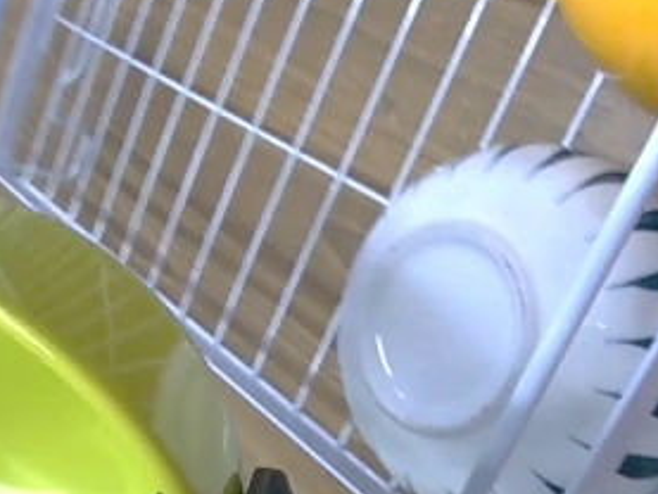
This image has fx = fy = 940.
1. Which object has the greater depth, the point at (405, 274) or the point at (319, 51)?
point at (319, 51)
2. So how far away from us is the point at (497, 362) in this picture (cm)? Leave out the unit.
23.1
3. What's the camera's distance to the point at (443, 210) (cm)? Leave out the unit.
25.4
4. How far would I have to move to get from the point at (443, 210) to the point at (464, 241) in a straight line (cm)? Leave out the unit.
1.3
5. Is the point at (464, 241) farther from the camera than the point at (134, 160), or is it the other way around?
point at (134, 160)
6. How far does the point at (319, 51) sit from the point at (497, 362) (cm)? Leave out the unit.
23.6
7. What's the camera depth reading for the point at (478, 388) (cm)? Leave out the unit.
23.2
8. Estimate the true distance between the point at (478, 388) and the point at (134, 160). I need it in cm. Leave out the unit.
33.4
